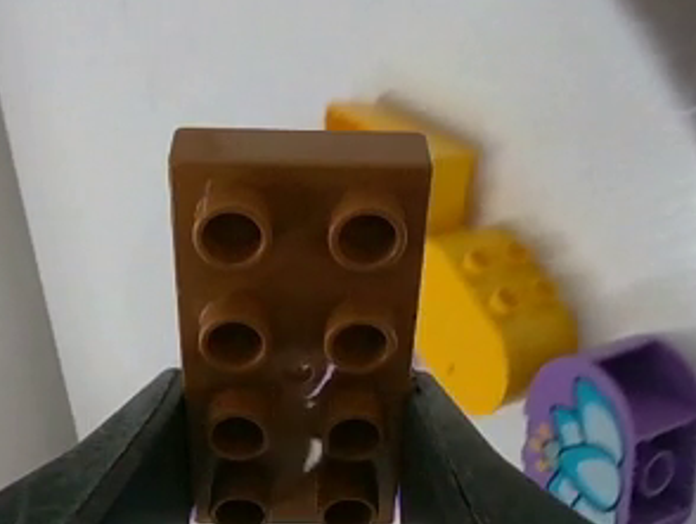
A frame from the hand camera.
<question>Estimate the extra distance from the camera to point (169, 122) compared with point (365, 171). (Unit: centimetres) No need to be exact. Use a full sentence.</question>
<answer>With point (365, 171) set to zero depth, point (169, 122) sits at 41 cm.</answer>
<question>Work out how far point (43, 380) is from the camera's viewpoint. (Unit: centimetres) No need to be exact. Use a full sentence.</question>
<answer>Relative to the camera, point (43, 380) sits at a depth of 83 cm.</answer>
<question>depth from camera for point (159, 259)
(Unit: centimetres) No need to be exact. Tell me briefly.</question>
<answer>The photo places point (159, 259) at a depth of 56 cm.</answer>
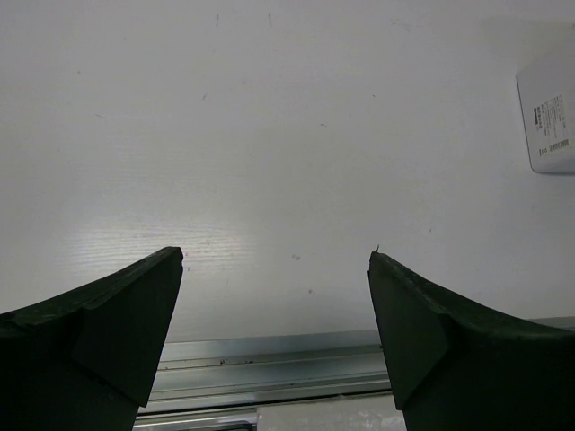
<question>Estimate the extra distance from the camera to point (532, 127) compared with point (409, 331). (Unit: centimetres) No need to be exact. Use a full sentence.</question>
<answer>With point (409, 331) set to zero depth, point (532, 127) sits at 34 cm.</answer>
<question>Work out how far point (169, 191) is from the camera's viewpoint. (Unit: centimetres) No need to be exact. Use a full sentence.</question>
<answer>Relative to the camera, point (169, 191) sits at a depth of 38 cm.</answer>
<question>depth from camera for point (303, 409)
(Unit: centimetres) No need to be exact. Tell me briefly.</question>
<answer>The photo places point (303, 409) at a depth of 36 cm.</answer>
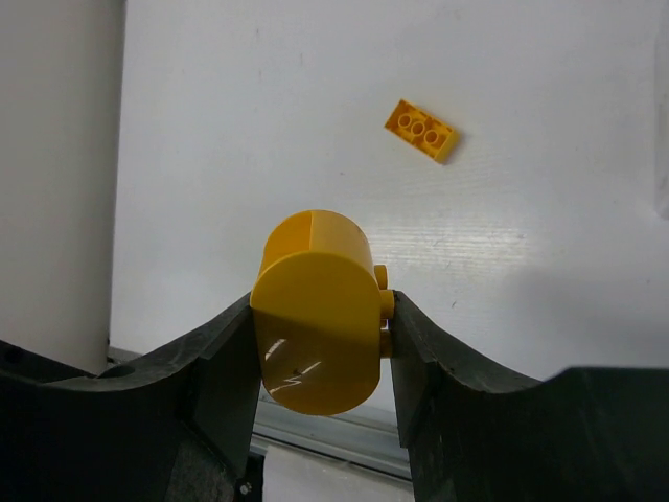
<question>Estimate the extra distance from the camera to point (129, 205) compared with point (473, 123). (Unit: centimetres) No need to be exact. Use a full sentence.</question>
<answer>With point (473, 123) set to zero depth, point (129, 205) sits at 27 cm.</answer>
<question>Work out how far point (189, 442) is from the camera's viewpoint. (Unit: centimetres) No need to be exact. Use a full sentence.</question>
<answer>Relative to the camera, point (189, 442) sits at a depth of 7 cm.</answer>
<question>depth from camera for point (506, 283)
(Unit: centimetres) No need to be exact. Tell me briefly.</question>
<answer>The photo places point (506, 283) at a depth of 35 cm.</answer>
